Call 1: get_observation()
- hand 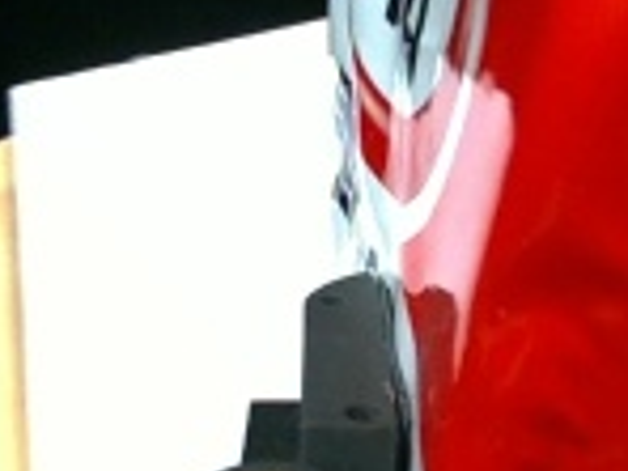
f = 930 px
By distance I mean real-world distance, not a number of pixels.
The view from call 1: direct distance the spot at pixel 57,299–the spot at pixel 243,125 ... 12 cm.
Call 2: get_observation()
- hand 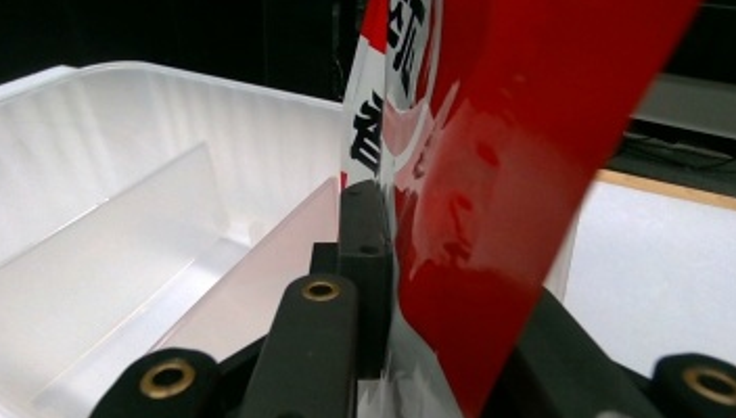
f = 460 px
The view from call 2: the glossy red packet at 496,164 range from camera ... 5 cm.
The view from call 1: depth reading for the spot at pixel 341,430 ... 8 cm.
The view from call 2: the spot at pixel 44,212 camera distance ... 22 cm.
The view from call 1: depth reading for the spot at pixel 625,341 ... 5 cm.
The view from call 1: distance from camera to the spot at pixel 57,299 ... 31 cm.
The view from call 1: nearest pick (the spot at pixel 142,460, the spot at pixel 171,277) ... The spot at pixel 142,460.
